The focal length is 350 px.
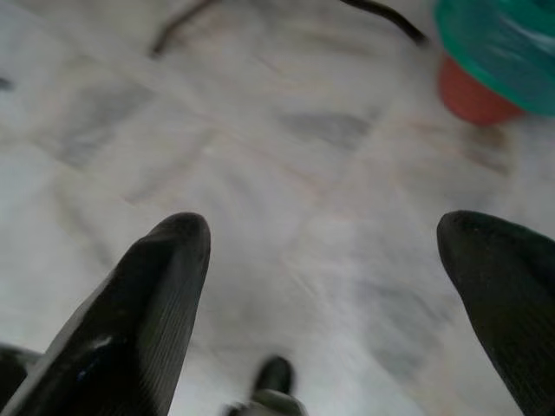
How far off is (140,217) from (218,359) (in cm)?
34.2

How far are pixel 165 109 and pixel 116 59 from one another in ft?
0.641

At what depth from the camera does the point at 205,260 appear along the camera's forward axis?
3.83 inches

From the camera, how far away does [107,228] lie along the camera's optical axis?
766 millimetres

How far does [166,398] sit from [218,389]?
2.021 feet

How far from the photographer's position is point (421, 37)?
0.816m

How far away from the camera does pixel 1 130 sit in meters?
0.830

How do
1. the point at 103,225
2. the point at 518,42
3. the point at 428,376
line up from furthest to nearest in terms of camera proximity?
the point at 103,225
the point at 428,376
the point at 518,42

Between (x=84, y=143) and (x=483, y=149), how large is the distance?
0.924 meters

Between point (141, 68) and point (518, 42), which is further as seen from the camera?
point (141, 68)

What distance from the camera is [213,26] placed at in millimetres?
866

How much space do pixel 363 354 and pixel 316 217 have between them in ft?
0.888

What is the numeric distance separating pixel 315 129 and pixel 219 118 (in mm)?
220

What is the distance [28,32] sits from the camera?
895mm

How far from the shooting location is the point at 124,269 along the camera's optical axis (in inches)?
2.63

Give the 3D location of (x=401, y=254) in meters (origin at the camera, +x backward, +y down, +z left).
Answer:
(-0.694, 0.086, -0.244)

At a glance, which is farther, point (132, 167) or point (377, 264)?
point (132, 167)

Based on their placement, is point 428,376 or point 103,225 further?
point 103,225

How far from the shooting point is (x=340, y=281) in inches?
26.06

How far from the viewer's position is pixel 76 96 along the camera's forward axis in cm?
83.8

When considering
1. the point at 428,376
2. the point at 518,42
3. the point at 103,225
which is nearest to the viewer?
the point at 518,42

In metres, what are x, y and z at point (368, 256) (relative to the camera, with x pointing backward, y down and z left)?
(-0.685, 0.089, -0.177)

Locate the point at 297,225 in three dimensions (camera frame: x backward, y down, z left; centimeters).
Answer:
(-71.8, 3.1, -4.1)
